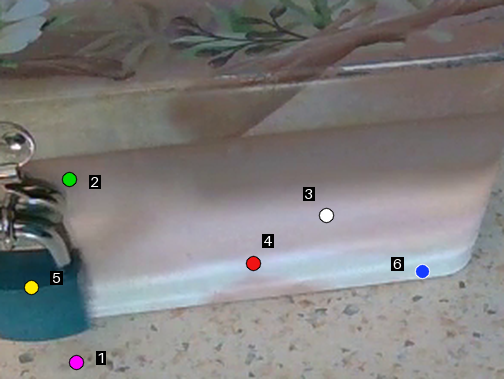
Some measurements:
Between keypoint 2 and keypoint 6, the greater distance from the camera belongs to keypoint 6.
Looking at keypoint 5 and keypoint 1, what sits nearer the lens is keypoint 5.
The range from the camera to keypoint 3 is 17.1 centimetres.
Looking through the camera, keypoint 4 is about 18.5 centimetres away.
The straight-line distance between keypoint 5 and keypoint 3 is 7.2 centimetres.
